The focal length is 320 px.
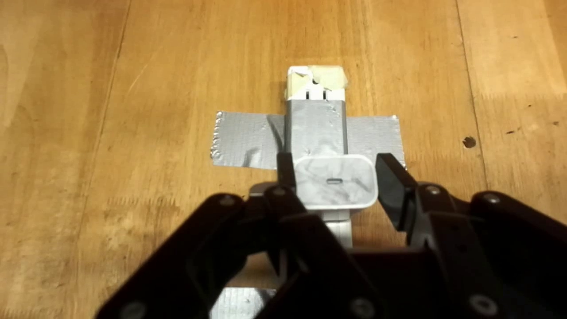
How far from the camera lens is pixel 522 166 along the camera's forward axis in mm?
254

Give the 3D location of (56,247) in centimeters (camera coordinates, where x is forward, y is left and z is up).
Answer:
(24.6, 17.2, -6.6)

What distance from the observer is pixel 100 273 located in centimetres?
23.9

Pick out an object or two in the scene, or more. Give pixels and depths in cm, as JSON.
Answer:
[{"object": "charger", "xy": [335, 189], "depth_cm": 15.9}]

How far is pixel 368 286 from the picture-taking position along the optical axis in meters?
0.072

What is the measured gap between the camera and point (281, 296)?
0.262 feet

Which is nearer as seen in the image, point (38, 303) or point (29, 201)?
point (38, 303)

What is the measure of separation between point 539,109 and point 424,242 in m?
0.247

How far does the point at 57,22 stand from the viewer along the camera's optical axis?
0.310m

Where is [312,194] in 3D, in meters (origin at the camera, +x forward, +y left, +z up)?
(0.157, -0.014, -0.016)

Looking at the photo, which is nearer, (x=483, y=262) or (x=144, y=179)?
(x=483, y=262)

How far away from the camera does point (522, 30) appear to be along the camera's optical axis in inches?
11.57

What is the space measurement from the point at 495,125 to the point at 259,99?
7.72 inches

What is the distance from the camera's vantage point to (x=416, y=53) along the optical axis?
0.956 feet

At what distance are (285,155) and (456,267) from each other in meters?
0.099

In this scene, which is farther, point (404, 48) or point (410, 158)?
point (404, 48)

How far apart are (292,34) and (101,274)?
253mm

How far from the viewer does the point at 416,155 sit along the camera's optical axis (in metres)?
0.261
